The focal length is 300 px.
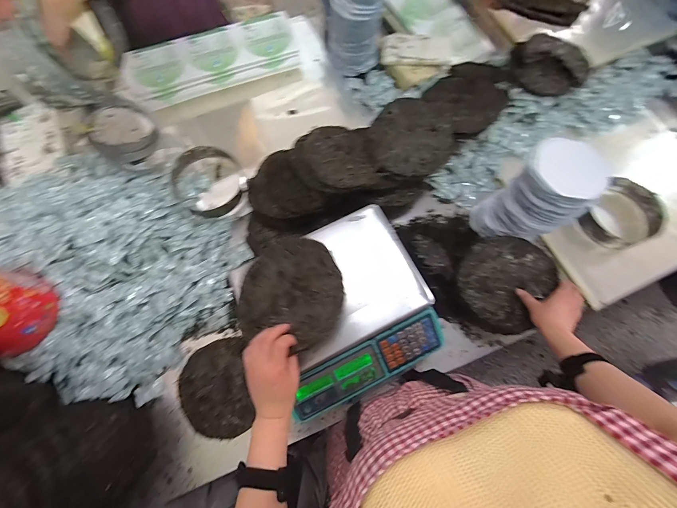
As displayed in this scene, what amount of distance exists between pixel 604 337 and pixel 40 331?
1.906 m

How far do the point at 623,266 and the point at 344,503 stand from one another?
0.861 metres

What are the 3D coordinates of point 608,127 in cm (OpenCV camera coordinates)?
(76.1, -35.6, 84.1)

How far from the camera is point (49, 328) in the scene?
57.9 cm

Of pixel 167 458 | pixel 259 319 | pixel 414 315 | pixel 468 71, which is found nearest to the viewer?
pixel 259 319

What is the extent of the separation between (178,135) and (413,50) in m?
0.728

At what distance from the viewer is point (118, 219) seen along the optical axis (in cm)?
67.5

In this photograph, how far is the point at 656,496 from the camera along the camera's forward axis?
174 millimetres

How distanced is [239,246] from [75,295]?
341 millimetres

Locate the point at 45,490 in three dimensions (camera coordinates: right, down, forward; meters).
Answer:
(-0.430, 0.347, 0.437)

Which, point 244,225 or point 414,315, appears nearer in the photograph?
point 414,315

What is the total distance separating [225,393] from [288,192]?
46.5 cm

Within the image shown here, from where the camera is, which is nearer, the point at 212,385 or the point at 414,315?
the point at 414,315

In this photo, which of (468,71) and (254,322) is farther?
(468,71)

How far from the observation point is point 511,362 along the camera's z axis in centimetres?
128.2

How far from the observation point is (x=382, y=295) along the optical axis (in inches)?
21.55

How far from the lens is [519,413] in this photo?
0.772 feet

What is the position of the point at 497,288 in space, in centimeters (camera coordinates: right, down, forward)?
(34.0, 7.4, 63.5)

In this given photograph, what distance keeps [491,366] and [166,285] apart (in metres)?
1.286

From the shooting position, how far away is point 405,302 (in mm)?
546

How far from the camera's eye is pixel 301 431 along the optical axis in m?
0.633

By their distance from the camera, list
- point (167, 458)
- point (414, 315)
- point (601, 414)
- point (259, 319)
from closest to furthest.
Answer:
point (601, 414)
point (259, 319)
point (414, 315)
point (167, 458)

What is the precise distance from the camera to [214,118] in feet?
3.004
